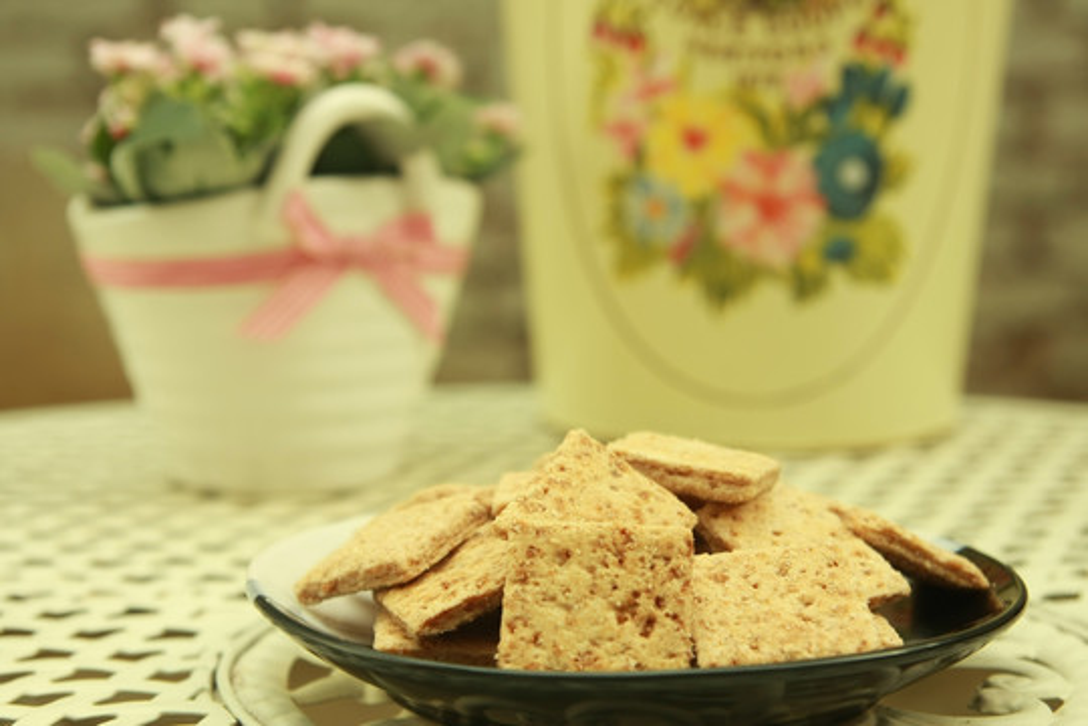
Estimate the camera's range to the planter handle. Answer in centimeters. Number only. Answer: 58.4
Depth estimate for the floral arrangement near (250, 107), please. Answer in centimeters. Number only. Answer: 59.2
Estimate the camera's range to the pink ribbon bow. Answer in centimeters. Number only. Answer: 60.6
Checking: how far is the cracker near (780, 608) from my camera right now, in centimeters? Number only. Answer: 39.8
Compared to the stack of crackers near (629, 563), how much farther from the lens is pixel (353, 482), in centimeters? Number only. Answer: 23.2
